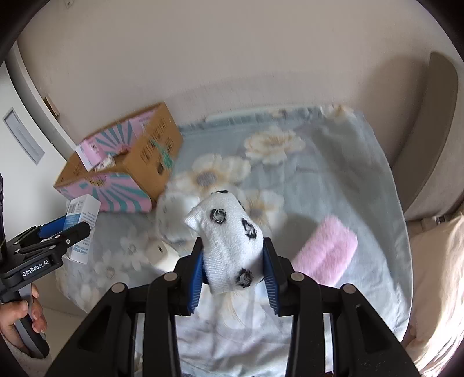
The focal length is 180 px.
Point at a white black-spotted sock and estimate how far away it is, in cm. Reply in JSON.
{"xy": [229, 241], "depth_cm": 9.8}
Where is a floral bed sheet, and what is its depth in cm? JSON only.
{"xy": [333, 179], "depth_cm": 21.7}
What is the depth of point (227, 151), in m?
0.296
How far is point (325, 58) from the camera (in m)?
0.188
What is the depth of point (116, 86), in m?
0.246
